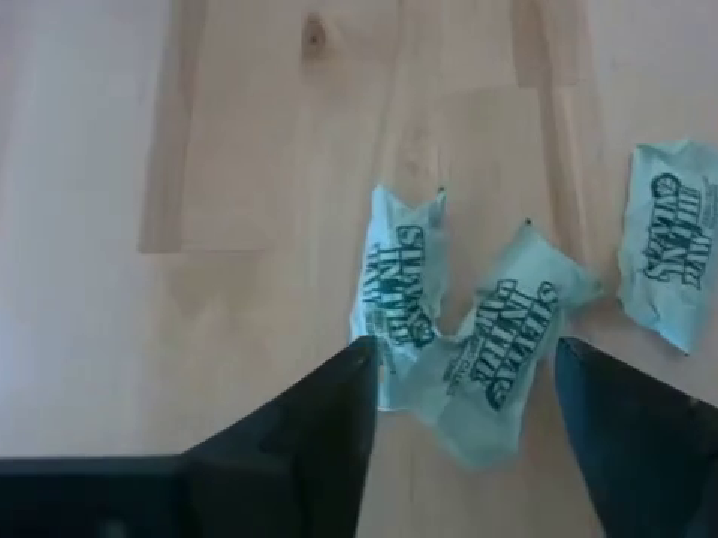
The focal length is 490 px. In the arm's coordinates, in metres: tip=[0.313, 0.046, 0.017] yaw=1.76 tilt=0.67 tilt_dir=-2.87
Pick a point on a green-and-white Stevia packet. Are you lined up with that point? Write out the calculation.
Green-and-white Stevia packet: at (687, 201)
Going straight down, the gripper lands at: (468, 362)
Error right in the picture ~ 0.058 m
Error up in the picture ~ 0.042 m
Picture right, in the arm's axes = (cos(yaw), sin(yaw)) = (cos(1.76), sin(1.76)) = (-0.188, 0.982)
Picture up, in the arm's axes = (-sin(yaw), cos(yaw)) = (-0.982, -0.188)
Move = error right * picture right + error up * picture up = 0.058 * (-0.188, 0.982) + 0.042 * (-0.982, -0.188) = (-0.052, 0.049) m
Target = tip + move = (0.313, 0.046) + (-0.052, 0.049) = (0.261, 0.095) m
Distance to move = sqrt((-0.052)**2 + 0.049**2) = 0.071 m
Lined up (within 0.02 m)? 0.071 >= 0.02, so no
